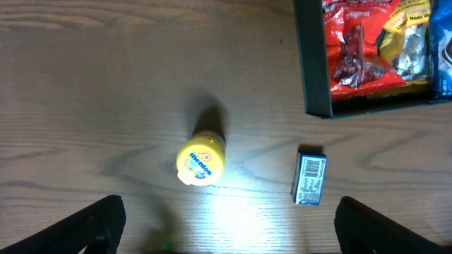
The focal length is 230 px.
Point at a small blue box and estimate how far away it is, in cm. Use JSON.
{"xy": [311, 162], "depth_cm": 33.1}
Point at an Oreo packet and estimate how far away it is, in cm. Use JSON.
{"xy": [441, 10], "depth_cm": 25.6}
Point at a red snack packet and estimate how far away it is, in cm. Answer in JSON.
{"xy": [363, 75], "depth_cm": 28.3}
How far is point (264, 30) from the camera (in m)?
0.33
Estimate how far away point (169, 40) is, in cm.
33.1
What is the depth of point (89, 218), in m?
0.08
